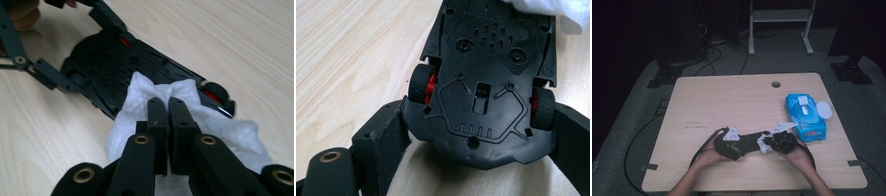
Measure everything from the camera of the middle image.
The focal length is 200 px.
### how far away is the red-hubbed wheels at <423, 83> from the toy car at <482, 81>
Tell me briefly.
Close to 2.5 cm.

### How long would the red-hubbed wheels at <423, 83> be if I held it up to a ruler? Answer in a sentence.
I'd put the red-hubbed wheels at <423, 83> at 1.6 cm.

